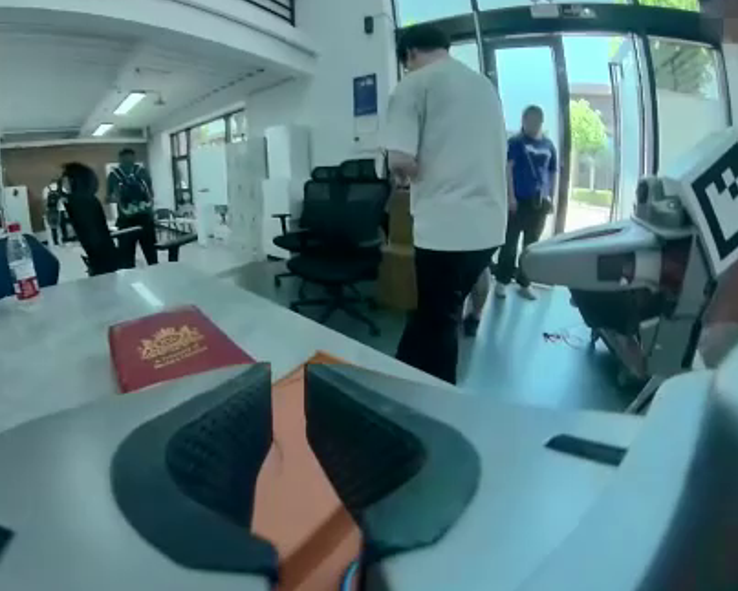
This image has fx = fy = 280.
- What's the camera's distance to the spot at pixel (345, 328) in m? Use a full sentence.
- The camera is separated from the spot at pixel (345, 328) by 1.97 m.
- Would the spot at pixel (480, 24) be farther from the viewpoint than the spot at pixel (156, 308)? Reply YES or NO.
- YES
- Let me know the depth of the spot at pixel (306, 183). In m, please. Use a full sentence.
- The camera depth at the spot at pixel (306, 183) is 2.59 m.
- What's the z-distance of the spot at pixel (449, 121) from the camera in m? Use a full sentence.
- By my estimate, the spot at pixel (449, 121) is 0.81 m from the camera.
